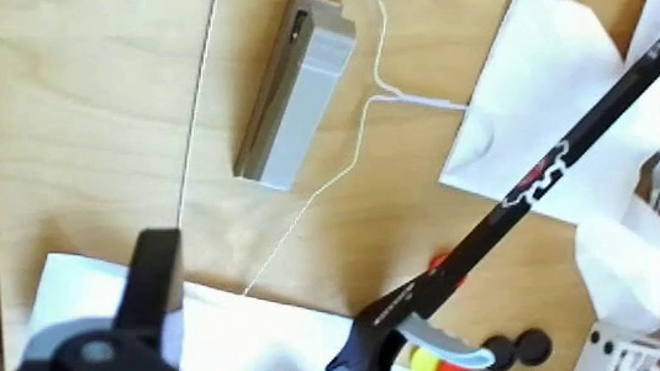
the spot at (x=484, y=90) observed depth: 68 centimeters
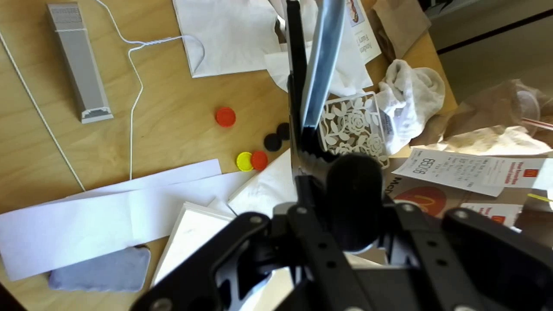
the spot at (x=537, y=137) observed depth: 54 centimeters
